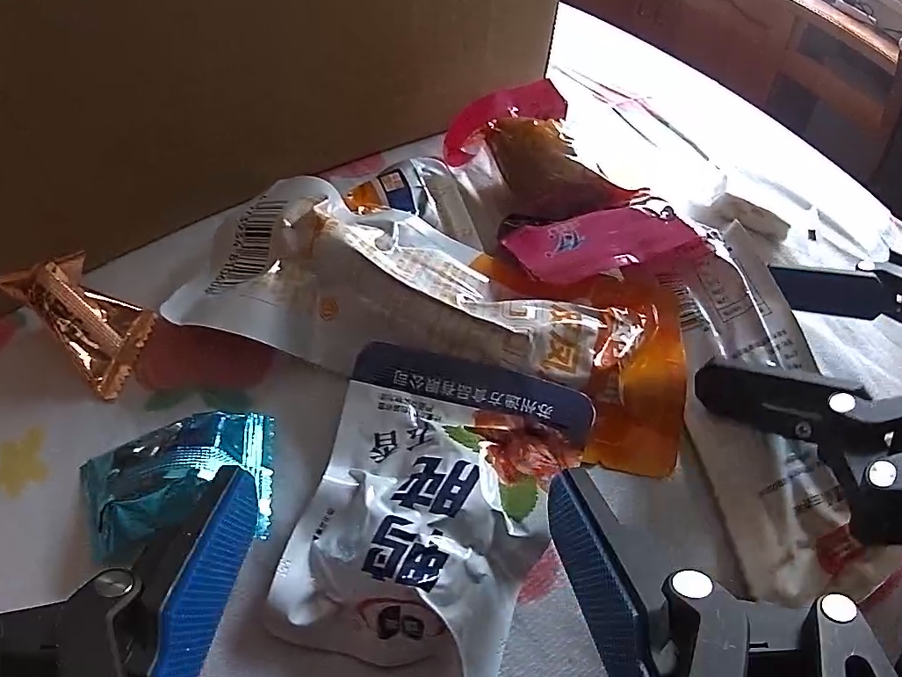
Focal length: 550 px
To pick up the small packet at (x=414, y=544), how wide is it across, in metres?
0.054 m
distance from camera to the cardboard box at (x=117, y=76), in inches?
5.2 in
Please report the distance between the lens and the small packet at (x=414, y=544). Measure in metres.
0.109 m
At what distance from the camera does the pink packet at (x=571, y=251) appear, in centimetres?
15.9 cm
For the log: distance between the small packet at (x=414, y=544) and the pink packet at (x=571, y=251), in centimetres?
9.8 cm
